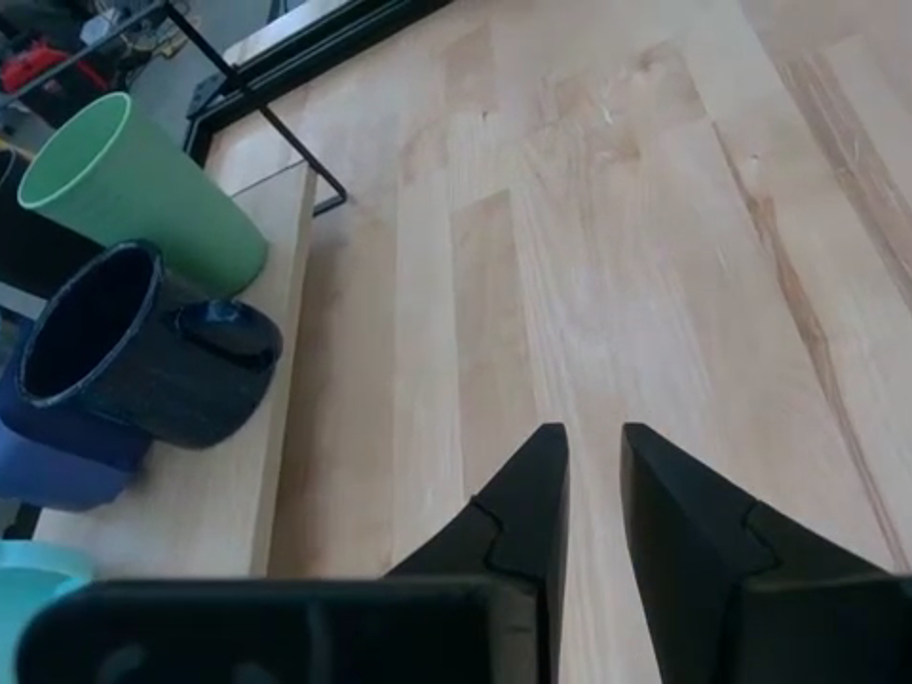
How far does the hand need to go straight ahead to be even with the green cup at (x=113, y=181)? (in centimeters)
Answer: The green cup at (x=113, y=181) is 24.9 centimeters ahead.
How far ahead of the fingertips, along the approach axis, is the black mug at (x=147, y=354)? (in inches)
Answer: Approx. 7.4 inches.
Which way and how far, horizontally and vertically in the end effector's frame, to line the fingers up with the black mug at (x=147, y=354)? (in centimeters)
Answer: Move the gripper 20.6 centimeters to the left and 5.1 centimeters down.
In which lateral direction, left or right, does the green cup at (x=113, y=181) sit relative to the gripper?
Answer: Left, as far as I can tell.
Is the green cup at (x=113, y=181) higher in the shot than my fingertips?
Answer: Yes.
